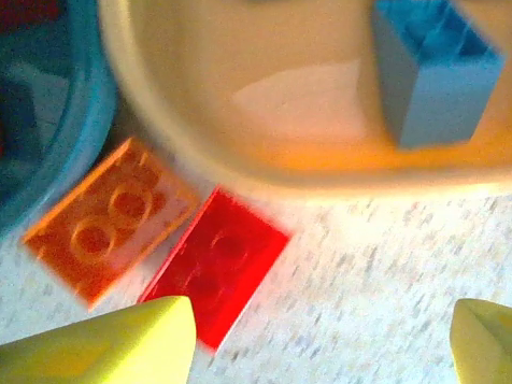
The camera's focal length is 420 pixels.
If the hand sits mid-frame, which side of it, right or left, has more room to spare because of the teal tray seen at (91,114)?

Right

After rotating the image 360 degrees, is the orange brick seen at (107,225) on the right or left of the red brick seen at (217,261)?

Left

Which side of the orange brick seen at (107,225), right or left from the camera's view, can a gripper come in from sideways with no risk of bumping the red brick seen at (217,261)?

Left

